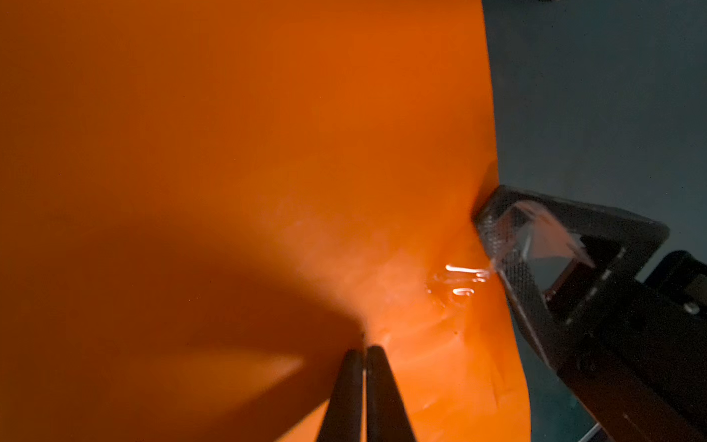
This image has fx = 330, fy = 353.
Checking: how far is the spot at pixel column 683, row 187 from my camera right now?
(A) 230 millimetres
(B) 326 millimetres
(B) 326 millimetres
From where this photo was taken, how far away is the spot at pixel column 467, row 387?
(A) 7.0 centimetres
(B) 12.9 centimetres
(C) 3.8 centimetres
(B) 12.9 centimetres
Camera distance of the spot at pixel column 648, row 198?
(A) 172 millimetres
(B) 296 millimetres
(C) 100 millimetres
(B) 296 millimetres
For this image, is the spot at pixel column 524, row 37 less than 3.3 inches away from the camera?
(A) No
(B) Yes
(A) No
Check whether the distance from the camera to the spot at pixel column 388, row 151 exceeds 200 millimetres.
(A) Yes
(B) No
(B) No
